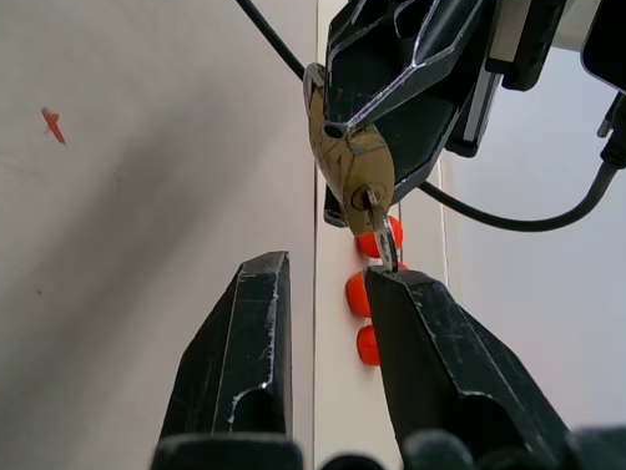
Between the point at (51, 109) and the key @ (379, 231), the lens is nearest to the key @ (379, 231).
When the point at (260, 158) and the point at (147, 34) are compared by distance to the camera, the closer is the point at (147, 34).
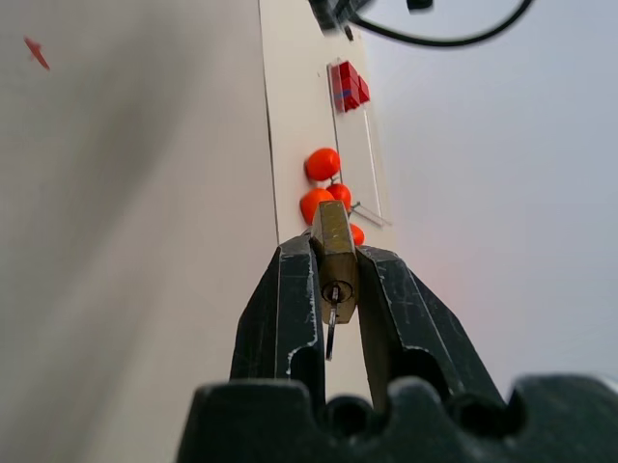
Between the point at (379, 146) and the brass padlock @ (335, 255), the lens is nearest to the brass padlock @ (335, 255).
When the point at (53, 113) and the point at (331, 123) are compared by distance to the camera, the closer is the point at (53, 113).
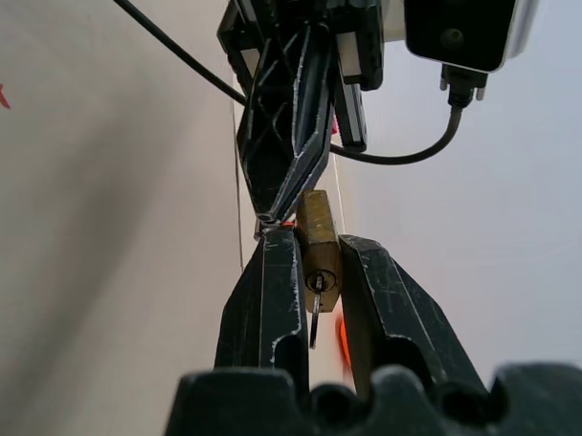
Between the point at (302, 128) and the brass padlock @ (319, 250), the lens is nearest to the brass padlock @ (319, 250).
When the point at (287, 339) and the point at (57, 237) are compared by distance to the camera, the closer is the point at (287, 339).
